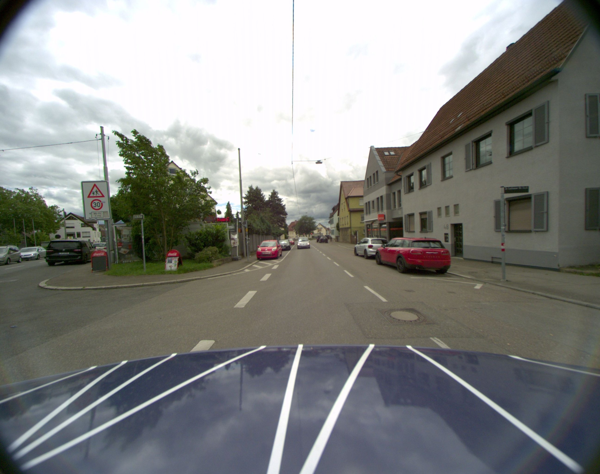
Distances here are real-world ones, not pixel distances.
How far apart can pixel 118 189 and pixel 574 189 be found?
18.9 m

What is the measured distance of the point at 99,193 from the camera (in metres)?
10.7

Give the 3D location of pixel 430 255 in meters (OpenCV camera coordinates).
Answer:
(4.80, 0.61, 7.83)

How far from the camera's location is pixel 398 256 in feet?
28.5

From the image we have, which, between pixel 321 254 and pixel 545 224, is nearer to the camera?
pixel 545 224

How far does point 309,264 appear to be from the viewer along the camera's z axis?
465 inches

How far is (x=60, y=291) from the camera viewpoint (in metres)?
7.58

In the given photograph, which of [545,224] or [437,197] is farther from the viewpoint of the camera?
[437,197]

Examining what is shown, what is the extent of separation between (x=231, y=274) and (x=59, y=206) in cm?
8126

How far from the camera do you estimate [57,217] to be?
58026 mm

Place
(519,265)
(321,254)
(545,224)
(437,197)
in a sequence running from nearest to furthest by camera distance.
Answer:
1. (545,224)
2. (519,265)
3. (437,197)
4. (321,254)

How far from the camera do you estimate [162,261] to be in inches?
463

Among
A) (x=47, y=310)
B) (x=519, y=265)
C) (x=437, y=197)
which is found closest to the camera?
(x=47, y=310)

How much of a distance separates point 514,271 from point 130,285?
590 inches

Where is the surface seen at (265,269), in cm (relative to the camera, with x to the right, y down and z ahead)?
(-200, 166, 1167)

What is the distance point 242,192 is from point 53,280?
11.9 m

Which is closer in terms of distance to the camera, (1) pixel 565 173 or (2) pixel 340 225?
(1) pixel 565 173

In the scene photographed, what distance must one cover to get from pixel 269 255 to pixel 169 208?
693cm

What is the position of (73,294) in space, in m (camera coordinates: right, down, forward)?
(-7.91, 1.92, 7.31)

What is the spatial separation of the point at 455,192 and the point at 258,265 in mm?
12355

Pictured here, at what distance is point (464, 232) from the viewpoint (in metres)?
11.3

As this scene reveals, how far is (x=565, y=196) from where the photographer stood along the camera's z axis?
7.10 meters

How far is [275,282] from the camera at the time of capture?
7.94m
